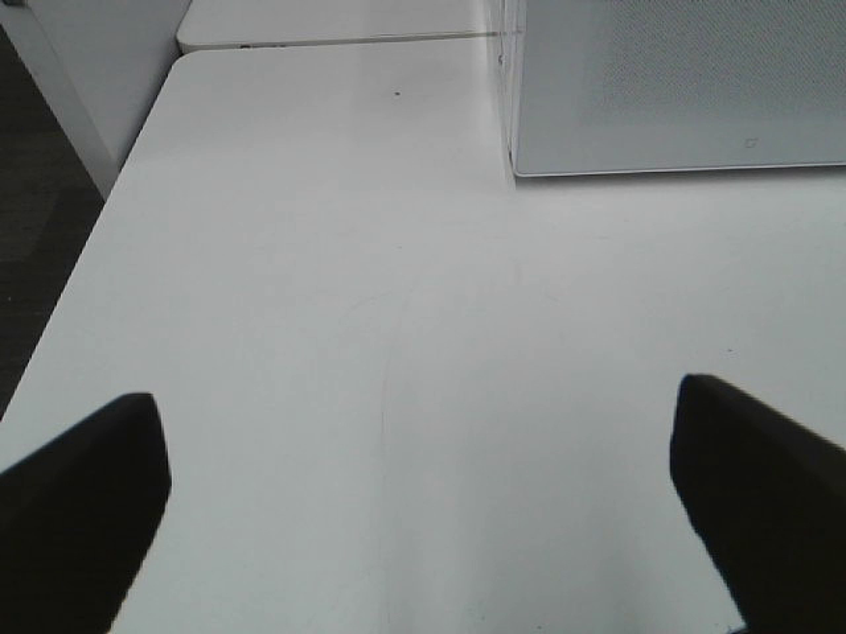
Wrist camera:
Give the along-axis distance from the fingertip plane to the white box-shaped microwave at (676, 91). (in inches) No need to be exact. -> 15 inches.
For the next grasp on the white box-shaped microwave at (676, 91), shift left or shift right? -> Right.
